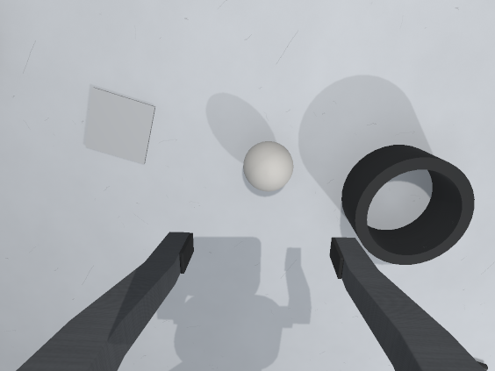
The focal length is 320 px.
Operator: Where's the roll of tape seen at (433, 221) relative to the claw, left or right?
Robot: right
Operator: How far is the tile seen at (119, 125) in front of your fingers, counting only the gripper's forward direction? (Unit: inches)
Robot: 5.7
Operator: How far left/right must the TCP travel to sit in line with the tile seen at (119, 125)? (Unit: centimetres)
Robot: 12.7 left
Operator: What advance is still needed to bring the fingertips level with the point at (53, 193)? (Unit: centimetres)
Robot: 14.7
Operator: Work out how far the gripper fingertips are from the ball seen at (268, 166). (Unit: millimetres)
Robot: 108
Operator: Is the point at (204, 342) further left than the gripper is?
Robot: yep
